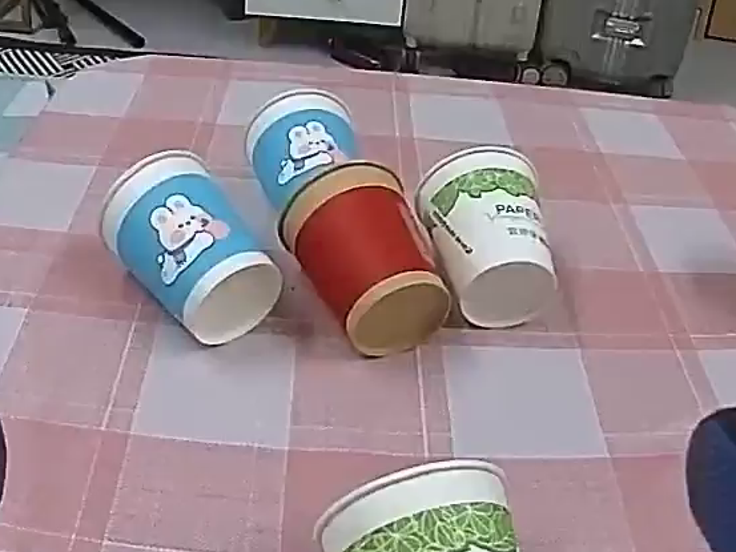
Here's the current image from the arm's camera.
Q1. Which direction, left or right from the camera's perspective, does the blue cup at x=168, y=220 travel if someone pushes it directly toward the white-green cup at x=419, y=544?
A1. Right

Q2. If I crop a thin strip at a time from the right side, which of the blue cup at x=168, y=220 or the white-green cup at x=419, y=544 stays in the picture longer?
A2. The blue cup

Q3. Reading the image line by line, starting at the top like a page of text, which of the blue cup at x=168, y=220 or the white-green cup at x=419, y=544 comes later?
A3. The white-green cup

